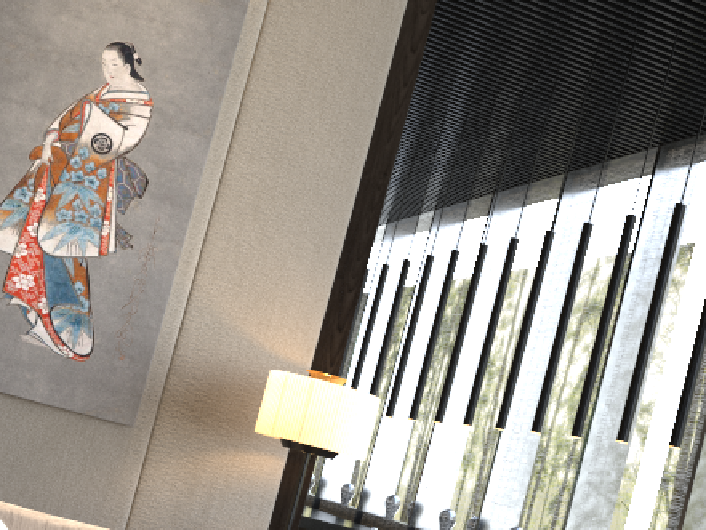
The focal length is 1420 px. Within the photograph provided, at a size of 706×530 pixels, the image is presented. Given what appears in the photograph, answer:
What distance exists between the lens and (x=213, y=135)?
490cm

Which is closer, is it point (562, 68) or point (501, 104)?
point (562, 68)

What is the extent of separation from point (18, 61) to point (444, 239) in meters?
9.78

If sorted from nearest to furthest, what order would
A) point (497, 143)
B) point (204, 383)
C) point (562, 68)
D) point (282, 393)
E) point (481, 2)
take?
point (282, 393), point (204, 383), point (481, 2), point (562, 68), point (497, 143)

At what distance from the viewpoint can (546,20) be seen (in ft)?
27.7

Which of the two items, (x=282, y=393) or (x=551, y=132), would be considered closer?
(x=282, y=393)

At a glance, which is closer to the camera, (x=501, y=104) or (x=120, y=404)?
(x=120, y=404)

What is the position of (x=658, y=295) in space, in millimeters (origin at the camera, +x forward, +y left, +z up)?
(7218, -1563, -156)

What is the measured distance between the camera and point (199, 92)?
4.86 metres

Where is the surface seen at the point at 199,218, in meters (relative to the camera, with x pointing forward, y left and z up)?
(4.87, 0.52, 0.15)

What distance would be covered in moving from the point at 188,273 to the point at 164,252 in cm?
12

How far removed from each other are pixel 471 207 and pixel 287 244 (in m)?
8.96

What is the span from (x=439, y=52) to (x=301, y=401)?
17.9 ft

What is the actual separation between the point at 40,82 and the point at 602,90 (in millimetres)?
5457

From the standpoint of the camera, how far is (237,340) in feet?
16.0

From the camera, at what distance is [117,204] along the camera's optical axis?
4.75 m

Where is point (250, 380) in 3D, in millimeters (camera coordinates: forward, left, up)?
(4881, 353, -398)

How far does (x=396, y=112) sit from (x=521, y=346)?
379 cm

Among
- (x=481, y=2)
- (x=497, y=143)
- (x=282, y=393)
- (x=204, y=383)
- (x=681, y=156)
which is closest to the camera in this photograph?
(x=282, y=393)

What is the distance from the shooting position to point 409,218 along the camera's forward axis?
15285mm

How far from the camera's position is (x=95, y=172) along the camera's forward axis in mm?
4732

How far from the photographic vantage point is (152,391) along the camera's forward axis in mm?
4778

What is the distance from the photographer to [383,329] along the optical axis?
49.9 feet
